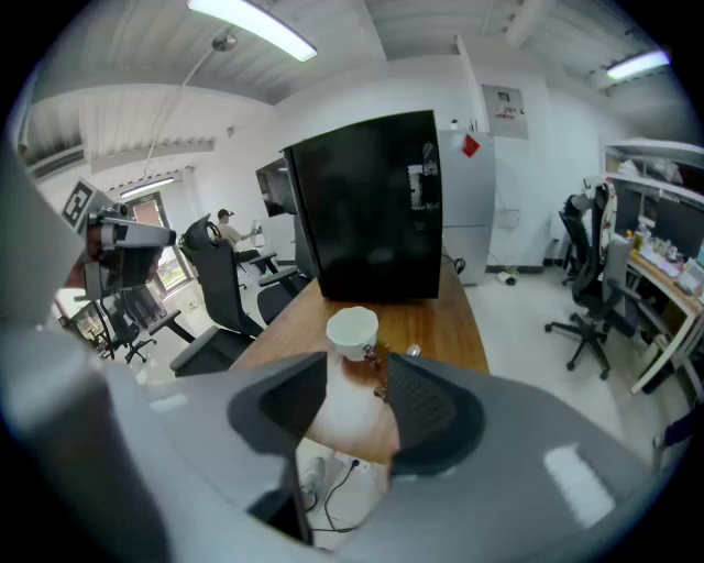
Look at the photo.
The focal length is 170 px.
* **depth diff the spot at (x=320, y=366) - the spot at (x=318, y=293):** -21.0 inches
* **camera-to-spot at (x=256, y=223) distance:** 111.3 inches
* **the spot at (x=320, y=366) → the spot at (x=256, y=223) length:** 136.7 inches
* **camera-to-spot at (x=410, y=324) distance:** 16.1 inches
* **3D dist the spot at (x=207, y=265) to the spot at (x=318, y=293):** 27.8 inches
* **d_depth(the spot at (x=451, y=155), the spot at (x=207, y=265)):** 12.4 inches
